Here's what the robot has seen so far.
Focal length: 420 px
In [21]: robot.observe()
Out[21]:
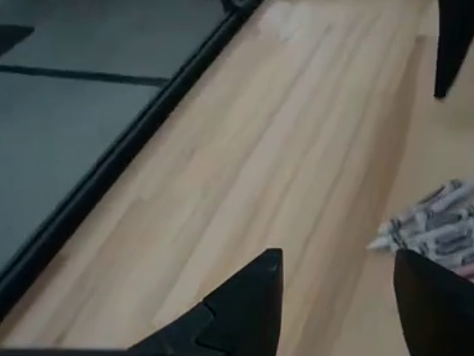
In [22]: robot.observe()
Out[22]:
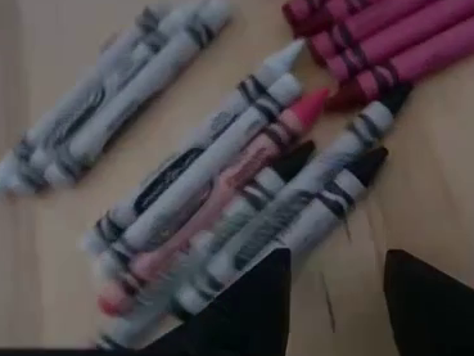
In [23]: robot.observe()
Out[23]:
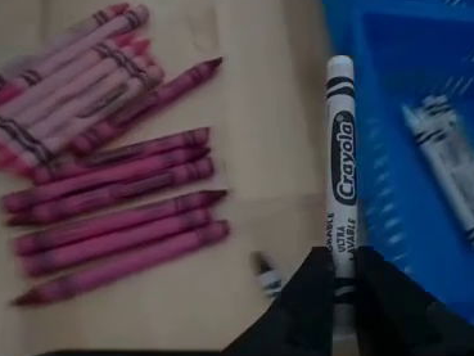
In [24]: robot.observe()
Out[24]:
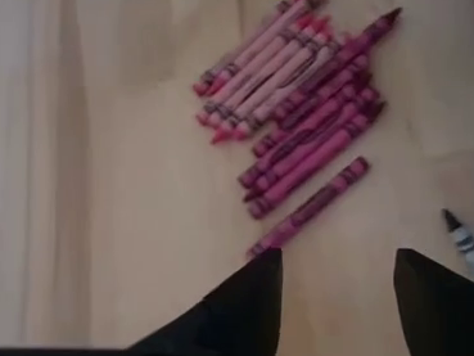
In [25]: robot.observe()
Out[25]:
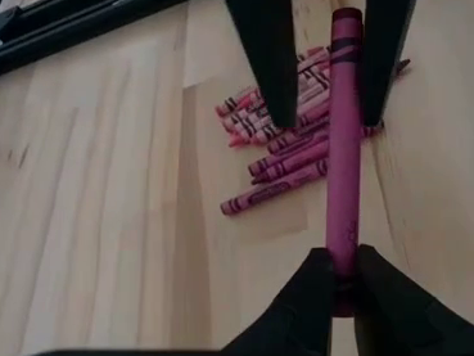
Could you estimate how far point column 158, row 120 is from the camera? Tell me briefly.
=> Looks like 35.0 cm.
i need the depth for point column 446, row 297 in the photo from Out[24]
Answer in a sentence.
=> It's about 7.1 cm away.
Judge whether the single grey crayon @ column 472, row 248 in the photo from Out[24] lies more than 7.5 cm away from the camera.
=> yes
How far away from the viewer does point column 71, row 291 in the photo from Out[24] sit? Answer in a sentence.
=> It's 26.4 cm away.
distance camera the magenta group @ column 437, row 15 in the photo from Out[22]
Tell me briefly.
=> Estimated at 11.1 cm.
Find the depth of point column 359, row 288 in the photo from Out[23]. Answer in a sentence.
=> It's about 8.4 cm away.
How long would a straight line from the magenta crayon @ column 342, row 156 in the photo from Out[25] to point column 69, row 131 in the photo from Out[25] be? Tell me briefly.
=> roughly 34.2 cm
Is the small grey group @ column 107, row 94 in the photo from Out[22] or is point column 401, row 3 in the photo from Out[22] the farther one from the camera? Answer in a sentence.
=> It's the small grey group @ column 107, row 94 in the photo from Out[22].
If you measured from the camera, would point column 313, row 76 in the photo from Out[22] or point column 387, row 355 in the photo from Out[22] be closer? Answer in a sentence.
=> Point column 387, row 355 in the photo from Out[22] is nearer.
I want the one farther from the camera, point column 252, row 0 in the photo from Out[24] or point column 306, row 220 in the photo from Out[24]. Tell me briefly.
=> Farther: point column 252, row 0 in the photo from Out[24]
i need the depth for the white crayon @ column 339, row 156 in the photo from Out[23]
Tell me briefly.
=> Close to 10.4 cm.
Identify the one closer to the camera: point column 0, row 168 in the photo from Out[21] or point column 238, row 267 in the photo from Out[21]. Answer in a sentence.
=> I'd say point column 238, row 267 in the photo from Out[21].
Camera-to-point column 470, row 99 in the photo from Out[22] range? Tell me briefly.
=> 10.7 cm, roughly.
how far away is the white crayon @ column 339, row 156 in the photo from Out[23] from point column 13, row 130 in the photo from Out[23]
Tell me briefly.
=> About 16.0 cm apart.
